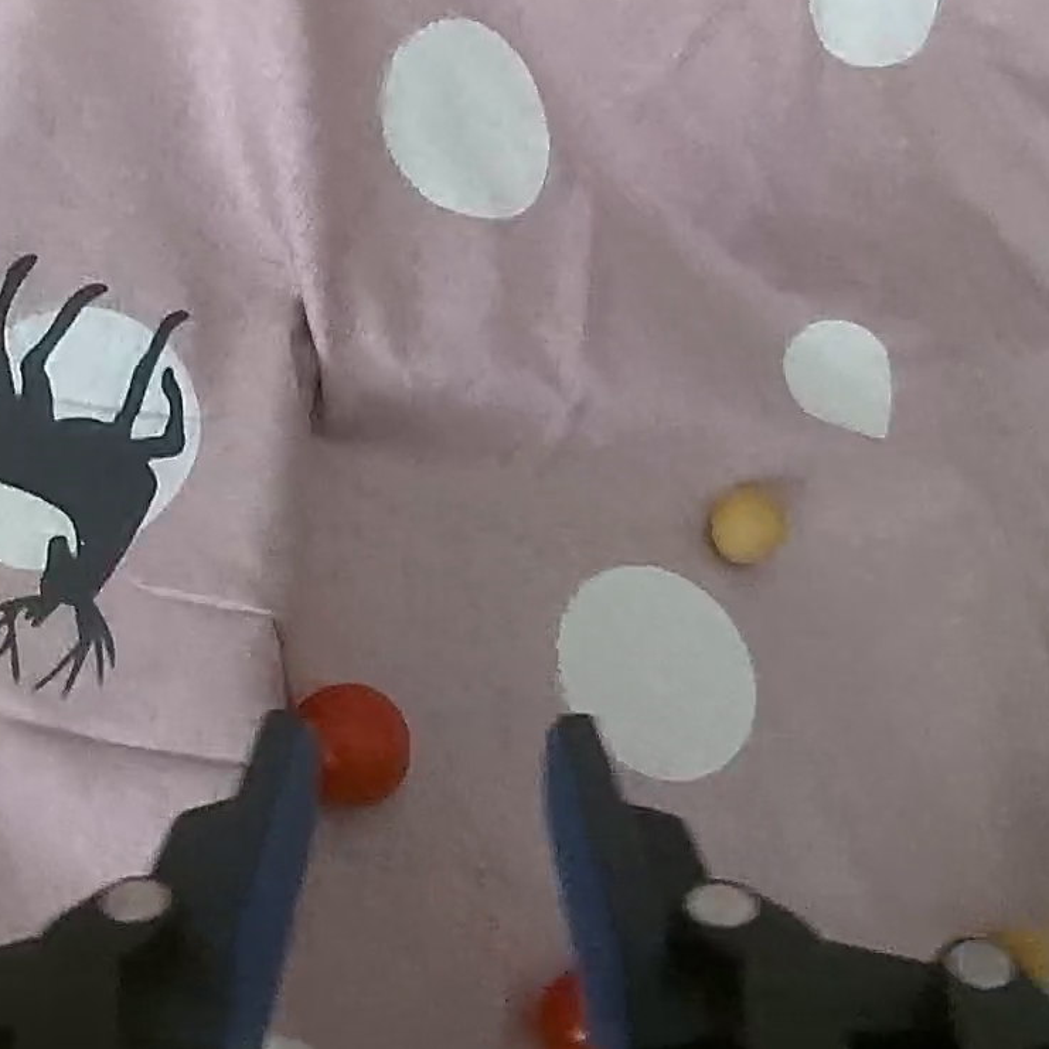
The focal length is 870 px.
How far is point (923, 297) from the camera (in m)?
0.328
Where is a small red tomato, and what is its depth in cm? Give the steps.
Location: (360, 729)
Endpoints: (343, 684), (376, 803)
Size in pixels = sqrt((376 - 343)^2 + (803 - 684)^2) = 123 px
True size: about 2.8 cm
Distance from the camera = focal length * true size / size in pixels = 870 * 2.8 / 123 = 19.8 cm
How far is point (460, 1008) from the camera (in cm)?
17.6
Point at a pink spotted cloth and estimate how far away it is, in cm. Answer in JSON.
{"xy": [612, 64], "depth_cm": 27.1}
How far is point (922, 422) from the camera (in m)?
0.362
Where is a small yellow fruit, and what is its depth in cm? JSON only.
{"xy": [745, 518], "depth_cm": 27.5}
